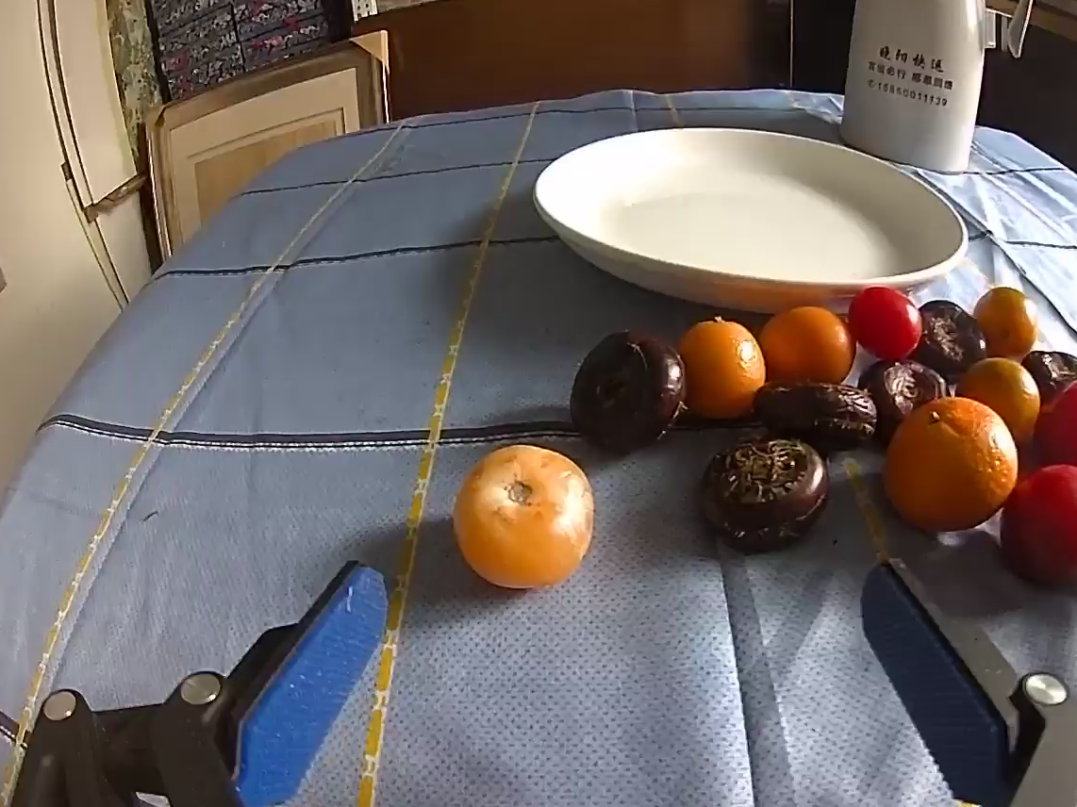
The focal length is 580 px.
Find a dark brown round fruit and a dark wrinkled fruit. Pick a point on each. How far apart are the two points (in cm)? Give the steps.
Dark brown round fruit: pixel (831, 417), depth ~ 18.6 cm
Dark wrinkled fruit: pixel (763, 493), depth ~ 16.9 cm
Gap in the image plane ~ 3.6 cm
Depth gap = 18.6 - 16.9 = 1.7 cm
Distance = sqrt(gap in the image plane**2 + depth gap**2) = sqrt(3.6**2 + 1.7**2) = 4.0 cm
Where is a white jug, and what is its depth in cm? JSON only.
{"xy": [920, 34], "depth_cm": 39.2}
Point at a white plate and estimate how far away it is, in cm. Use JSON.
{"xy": [758, 221], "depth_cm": 35.1}
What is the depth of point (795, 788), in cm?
12.0
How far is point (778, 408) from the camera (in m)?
0.194
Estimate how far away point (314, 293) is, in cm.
31.4
